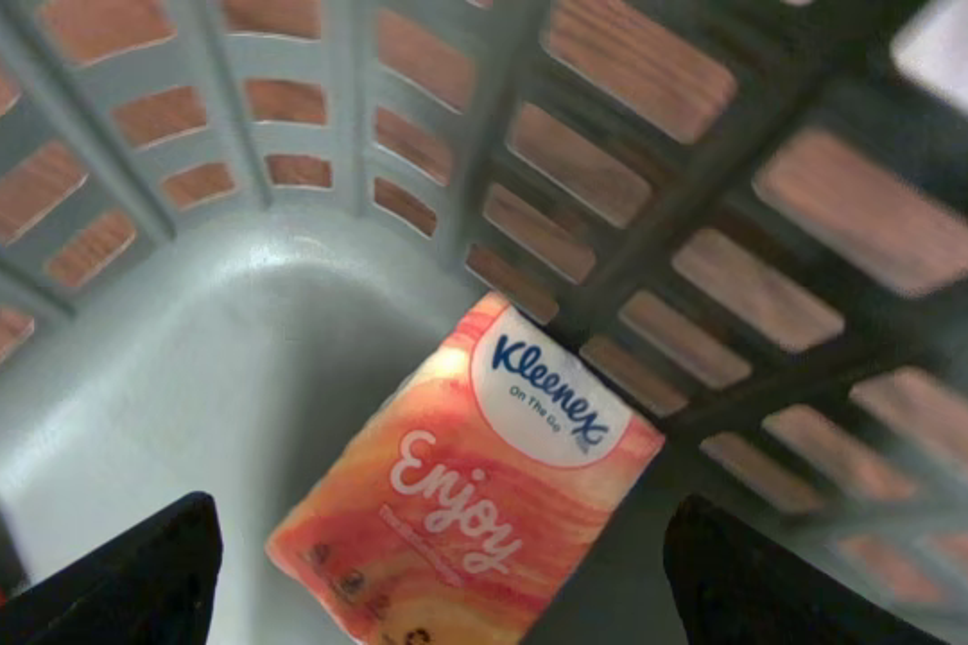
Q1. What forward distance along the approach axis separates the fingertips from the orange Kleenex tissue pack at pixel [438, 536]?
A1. 1.3 cm

